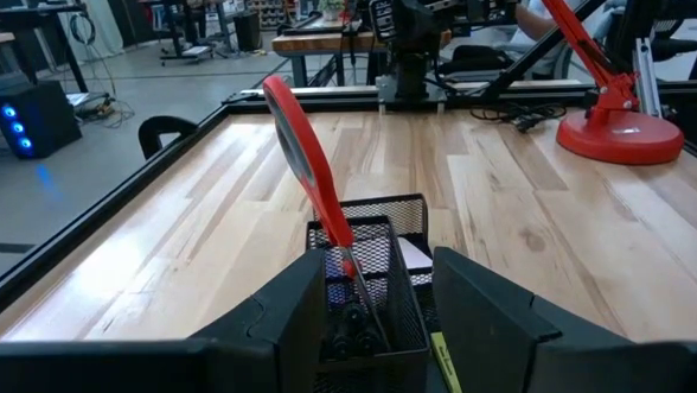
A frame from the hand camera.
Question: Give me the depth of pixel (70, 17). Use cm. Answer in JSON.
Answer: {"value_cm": 387.5}

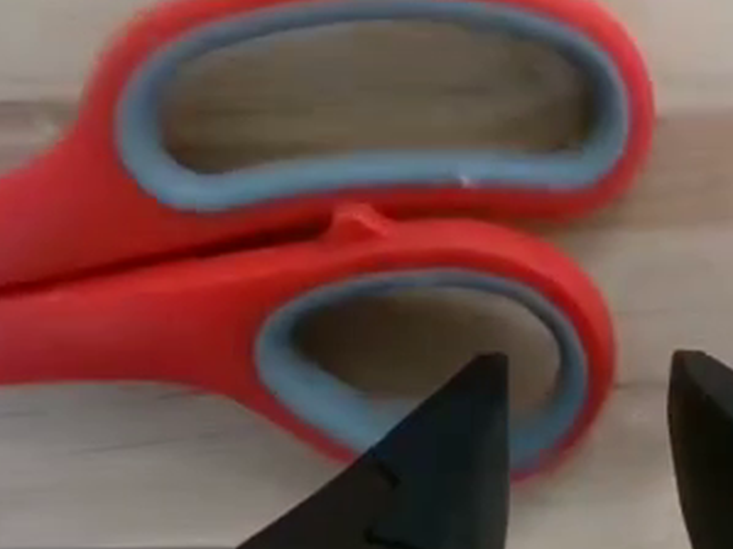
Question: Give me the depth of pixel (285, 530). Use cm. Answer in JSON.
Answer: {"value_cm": 6.4}

